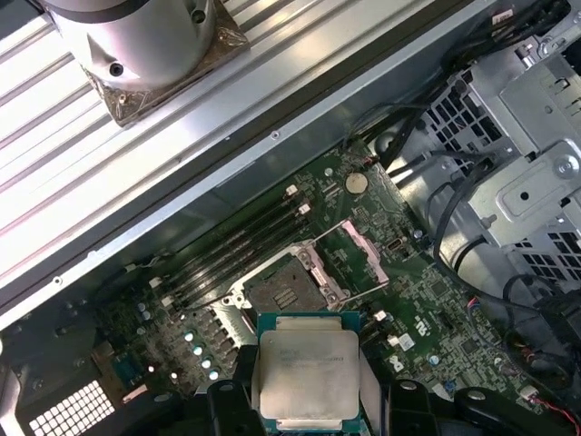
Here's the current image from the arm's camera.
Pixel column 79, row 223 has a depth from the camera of 36.5 cm.
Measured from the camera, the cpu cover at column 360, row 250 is 33.4 cm away.
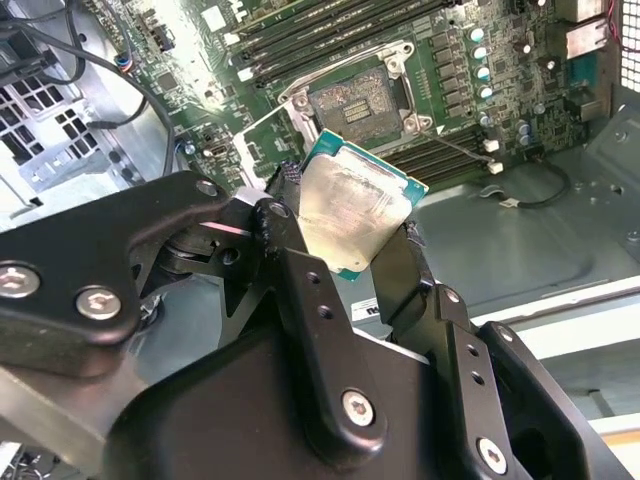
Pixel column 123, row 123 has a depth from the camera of 31.1 cm.
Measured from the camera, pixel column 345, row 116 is 29.8 cm away.
